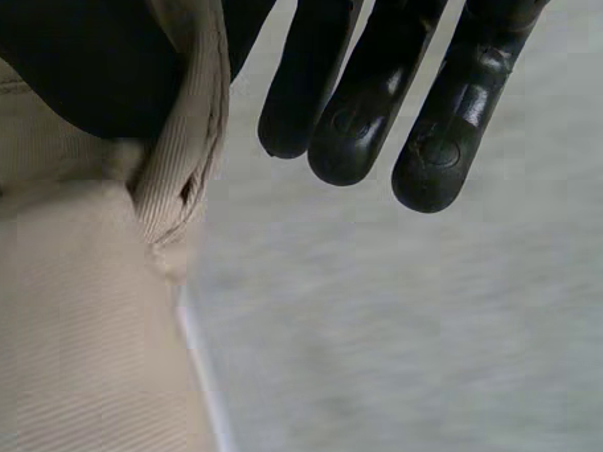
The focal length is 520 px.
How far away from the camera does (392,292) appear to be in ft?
2.019

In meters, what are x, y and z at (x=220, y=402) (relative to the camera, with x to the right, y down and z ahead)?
(-0.105, 0.225, 0.673)

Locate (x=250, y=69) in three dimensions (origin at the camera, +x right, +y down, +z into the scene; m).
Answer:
(-0.066, -0.201, 0.657)

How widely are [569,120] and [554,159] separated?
43 millimetres

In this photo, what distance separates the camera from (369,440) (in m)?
0.625

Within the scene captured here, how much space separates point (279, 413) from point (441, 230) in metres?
0.295

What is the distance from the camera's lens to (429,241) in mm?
604

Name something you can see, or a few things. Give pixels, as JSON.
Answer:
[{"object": "waistband", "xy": [180, 122]}]

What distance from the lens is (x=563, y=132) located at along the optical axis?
22.29 inches

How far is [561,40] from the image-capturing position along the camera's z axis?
22.22 inches

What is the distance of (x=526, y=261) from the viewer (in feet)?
1.897

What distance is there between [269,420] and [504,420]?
270mm

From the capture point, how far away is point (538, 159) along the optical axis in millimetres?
573

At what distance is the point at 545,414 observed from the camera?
0.577m

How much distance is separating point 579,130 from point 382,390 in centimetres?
35.8
